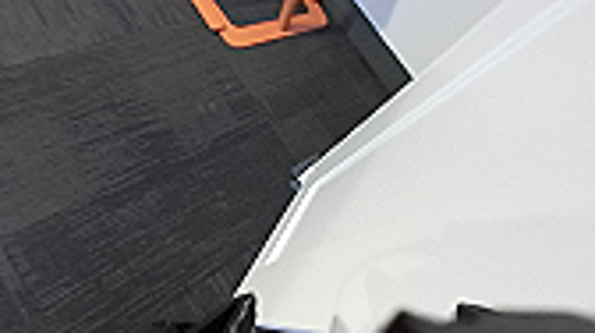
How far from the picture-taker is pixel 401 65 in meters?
1.035

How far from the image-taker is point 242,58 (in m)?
0.896

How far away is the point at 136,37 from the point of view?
2.583 ft

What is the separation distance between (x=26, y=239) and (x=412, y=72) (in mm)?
1102

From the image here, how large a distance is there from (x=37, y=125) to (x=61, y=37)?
225 mm

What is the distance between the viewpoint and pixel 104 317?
59.1cm

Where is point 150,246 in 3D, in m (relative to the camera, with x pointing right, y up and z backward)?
(-0.296, -0.147, -0.658)

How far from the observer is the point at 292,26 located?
1010 millimetres

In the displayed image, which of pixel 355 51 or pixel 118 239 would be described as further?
pixel 355 51

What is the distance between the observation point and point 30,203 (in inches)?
23.51

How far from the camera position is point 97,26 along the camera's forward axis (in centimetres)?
75.7

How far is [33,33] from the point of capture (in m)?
0.696

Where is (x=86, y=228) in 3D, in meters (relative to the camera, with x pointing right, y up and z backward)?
(-0.406, -0.105, -0.622)

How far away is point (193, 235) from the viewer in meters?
0.696

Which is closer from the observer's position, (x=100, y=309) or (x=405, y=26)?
(x=100, y=309)

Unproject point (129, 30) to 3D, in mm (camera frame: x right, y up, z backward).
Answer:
(-408, 362, -787)

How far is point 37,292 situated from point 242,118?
21.85 inches

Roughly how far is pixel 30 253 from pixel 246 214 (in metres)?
0.412

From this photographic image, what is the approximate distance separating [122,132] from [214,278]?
1.247ft

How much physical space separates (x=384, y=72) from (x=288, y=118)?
420 mm

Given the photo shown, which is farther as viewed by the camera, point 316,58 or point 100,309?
point 316,58
